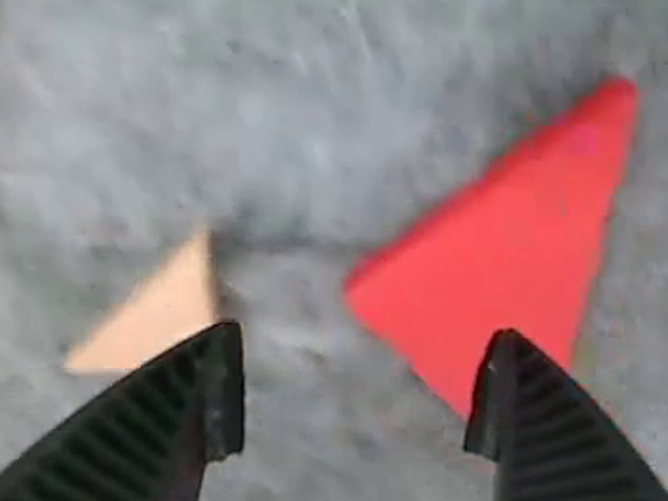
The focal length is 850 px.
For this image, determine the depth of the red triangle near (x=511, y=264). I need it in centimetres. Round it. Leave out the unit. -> 18
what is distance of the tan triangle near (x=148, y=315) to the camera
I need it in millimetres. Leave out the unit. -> 181
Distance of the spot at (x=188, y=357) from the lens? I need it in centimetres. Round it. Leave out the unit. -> 12
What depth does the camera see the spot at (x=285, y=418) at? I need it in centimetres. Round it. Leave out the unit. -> 21
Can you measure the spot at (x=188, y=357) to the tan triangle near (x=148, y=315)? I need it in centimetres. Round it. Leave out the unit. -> 6
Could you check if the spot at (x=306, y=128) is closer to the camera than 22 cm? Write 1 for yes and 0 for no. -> 1
